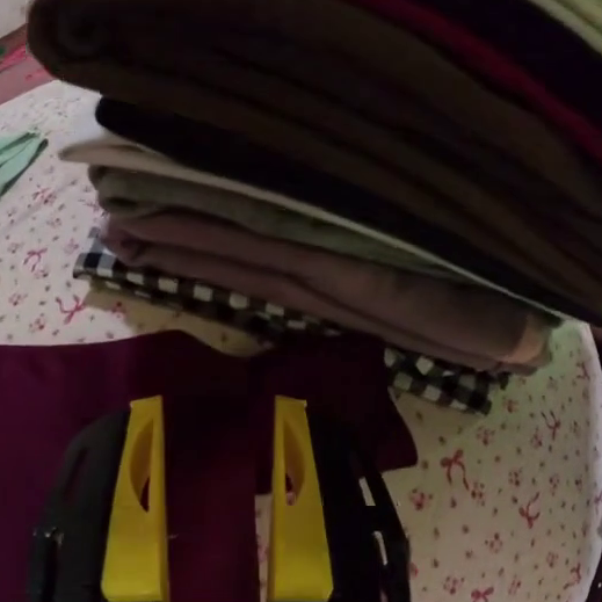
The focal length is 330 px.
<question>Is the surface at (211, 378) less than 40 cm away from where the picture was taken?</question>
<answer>yes</answer>
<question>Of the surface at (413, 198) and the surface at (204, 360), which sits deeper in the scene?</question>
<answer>That's the surface at (204, 360).</answer>
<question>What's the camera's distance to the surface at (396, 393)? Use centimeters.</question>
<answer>It's about 24 cm away.</answer>
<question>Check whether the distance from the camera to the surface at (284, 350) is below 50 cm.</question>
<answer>yes</answer>
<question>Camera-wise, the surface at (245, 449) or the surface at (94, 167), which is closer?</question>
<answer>It looks like the surface at (94, 167) is nearer.</answer>
